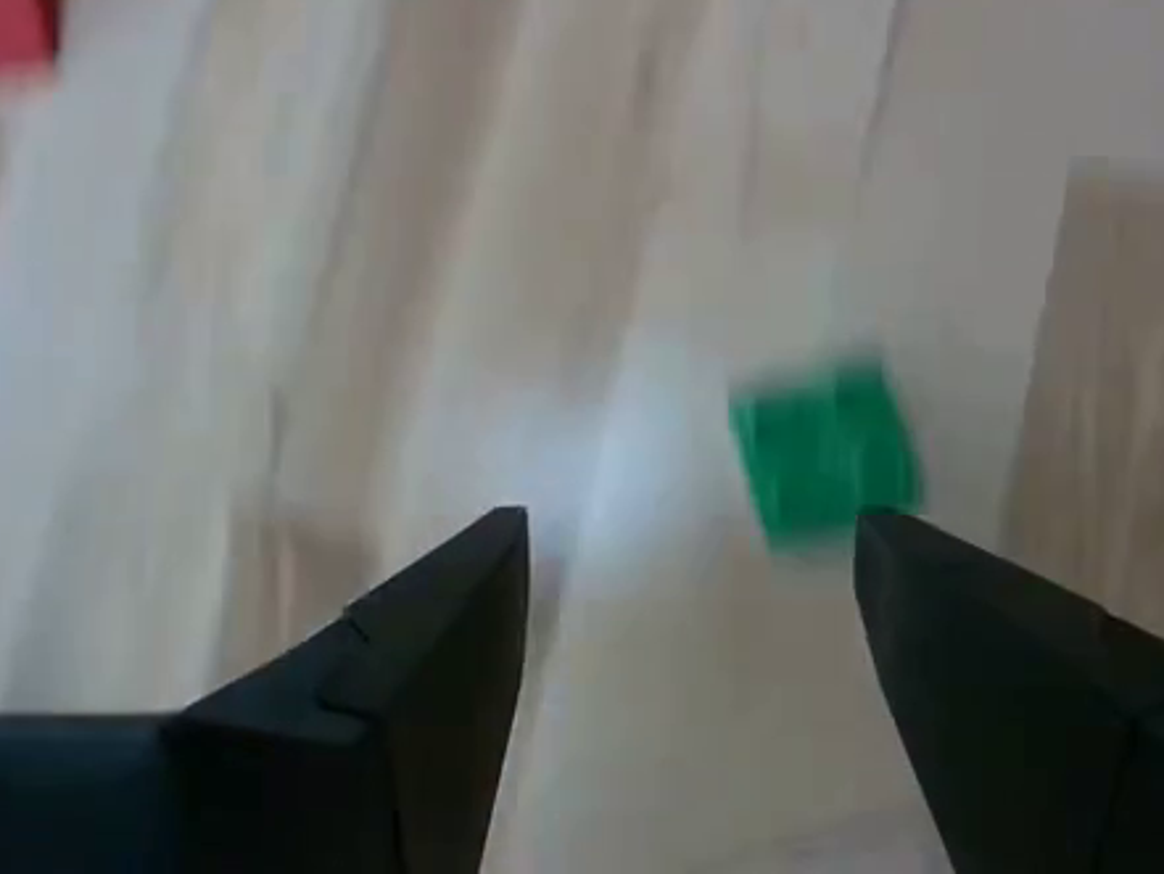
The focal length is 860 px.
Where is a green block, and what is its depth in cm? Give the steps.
Position in the image: (824, 452)
Edge pixels: (747, 479), (909, 431)
Apparent size = sqrt((909 - 747)**2 + (479 - 431)**2) = 169 px
Physical size ~ 3.3 cm
Distance from the camera = focal length * physical size / apparent size = 860 * 3.3 / 169 = 16.8 cm
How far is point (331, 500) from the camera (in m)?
0.204
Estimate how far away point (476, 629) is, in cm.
8.5
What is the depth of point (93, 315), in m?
0.218
